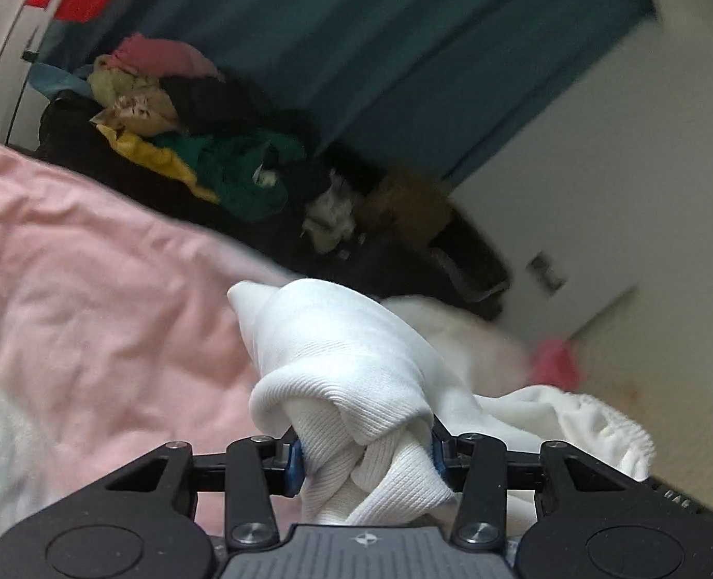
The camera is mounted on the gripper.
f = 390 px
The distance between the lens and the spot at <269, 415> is 12.7 cm.
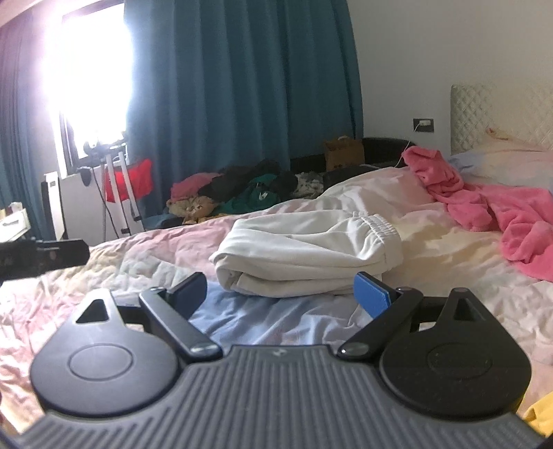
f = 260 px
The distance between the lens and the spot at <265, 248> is 46.1 cm.
